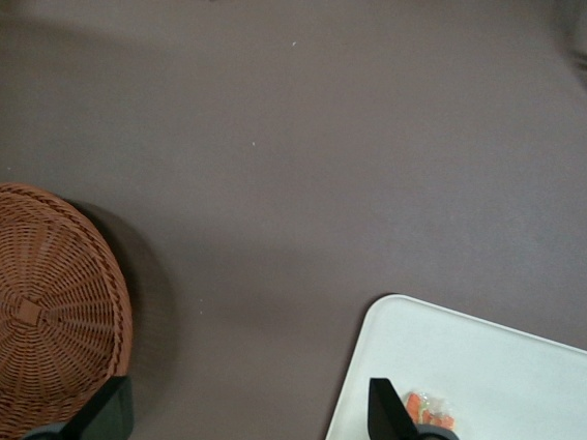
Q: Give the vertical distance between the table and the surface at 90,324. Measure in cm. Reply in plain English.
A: Its height is 1.7 cm.
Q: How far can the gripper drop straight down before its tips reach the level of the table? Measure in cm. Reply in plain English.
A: I'd estimate 27.7 cm.
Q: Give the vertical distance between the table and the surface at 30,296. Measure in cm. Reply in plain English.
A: It's 1.9 cm up.
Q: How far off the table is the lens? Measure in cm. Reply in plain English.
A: It's 43.4 cm up.
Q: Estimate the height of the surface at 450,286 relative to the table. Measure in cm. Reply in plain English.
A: It's 0.0 cm up.
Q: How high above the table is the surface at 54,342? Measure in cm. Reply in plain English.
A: Its height is 1.8 cm.
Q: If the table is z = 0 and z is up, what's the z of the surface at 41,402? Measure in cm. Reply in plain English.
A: It's 1.7 cm up.
